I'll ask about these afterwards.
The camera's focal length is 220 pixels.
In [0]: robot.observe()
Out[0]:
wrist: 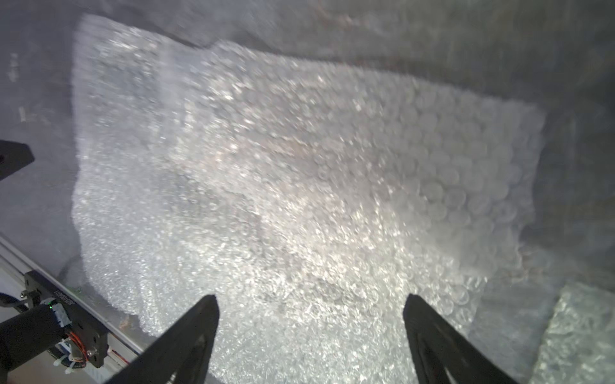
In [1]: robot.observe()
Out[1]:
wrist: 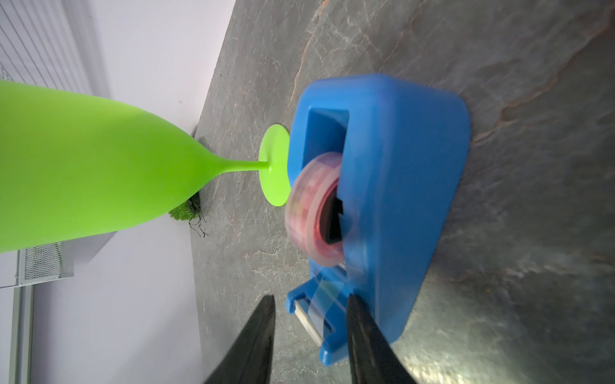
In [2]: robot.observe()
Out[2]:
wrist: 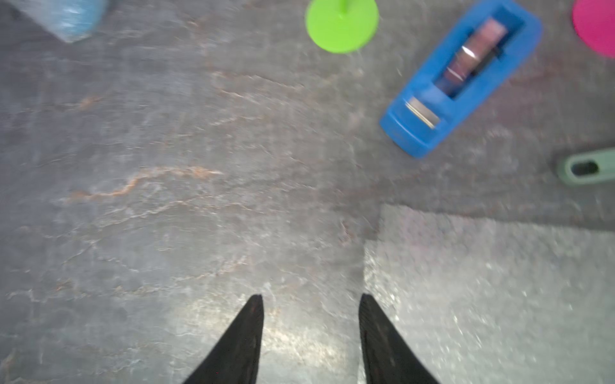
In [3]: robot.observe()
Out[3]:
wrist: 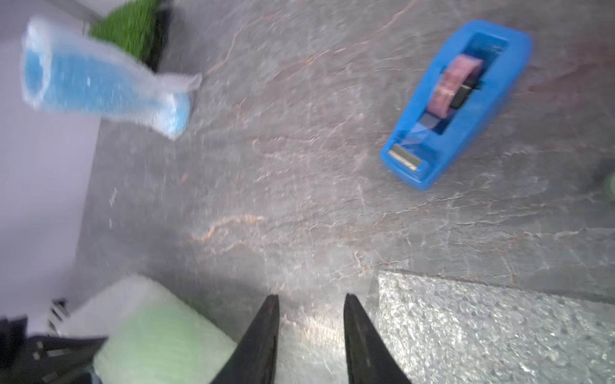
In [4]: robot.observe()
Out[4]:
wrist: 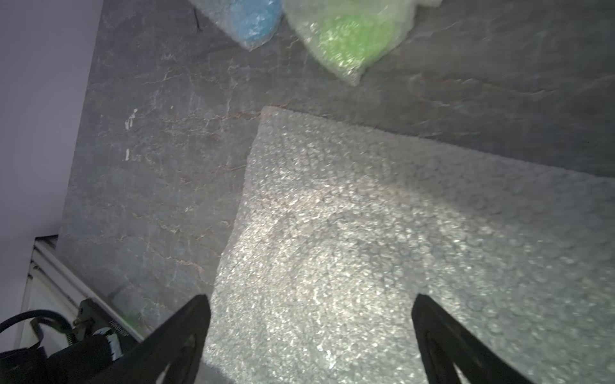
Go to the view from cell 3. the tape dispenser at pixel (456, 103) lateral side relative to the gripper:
Right
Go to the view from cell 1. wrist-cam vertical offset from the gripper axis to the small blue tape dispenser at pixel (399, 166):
Up by 0.064 m
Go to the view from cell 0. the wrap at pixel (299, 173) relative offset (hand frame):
Left by 0.008 m / up by 0.023 m / forward by 0.088 m
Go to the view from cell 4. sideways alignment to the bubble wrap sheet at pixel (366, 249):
Right by 0.055 m
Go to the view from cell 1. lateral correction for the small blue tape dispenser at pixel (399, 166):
Right by 0.027 m
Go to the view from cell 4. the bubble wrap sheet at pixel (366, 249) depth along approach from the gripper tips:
0.101 m
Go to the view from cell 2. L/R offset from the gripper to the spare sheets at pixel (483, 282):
Right by 0.142 m
